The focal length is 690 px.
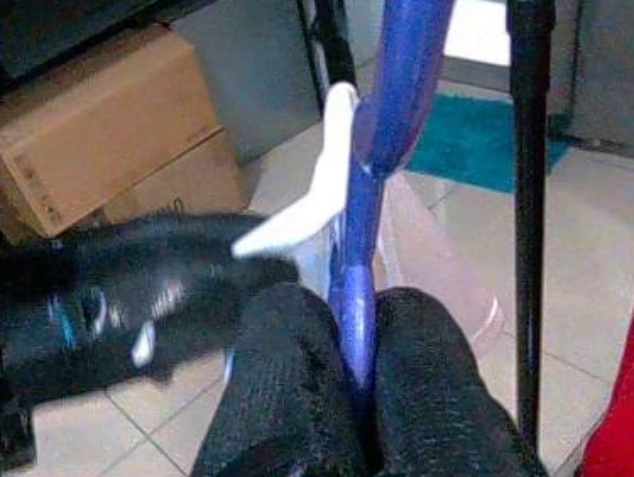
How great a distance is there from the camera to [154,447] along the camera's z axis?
1068 millimetres

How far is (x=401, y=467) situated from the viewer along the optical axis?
0.062 metres

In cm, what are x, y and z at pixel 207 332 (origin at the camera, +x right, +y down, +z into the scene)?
(-2.4, 2.0, 14.8)

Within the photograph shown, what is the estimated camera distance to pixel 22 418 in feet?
0.494

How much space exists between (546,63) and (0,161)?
3.420ft

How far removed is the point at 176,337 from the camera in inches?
5.75

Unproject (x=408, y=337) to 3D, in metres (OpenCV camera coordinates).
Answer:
(0.010, 0.011, 0.079)

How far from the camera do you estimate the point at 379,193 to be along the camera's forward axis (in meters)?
0.076

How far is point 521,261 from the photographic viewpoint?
59.6 centimetres

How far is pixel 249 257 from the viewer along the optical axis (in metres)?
0.150

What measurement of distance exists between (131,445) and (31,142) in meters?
0.572

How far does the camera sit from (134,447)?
1075 mm

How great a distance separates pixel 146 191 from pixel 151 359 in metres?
1.277

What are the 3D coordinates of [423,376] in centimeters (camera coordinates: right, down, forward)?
(1.1, 1.5, 7.2)

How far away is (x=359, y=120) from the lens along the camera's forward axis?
72 mm
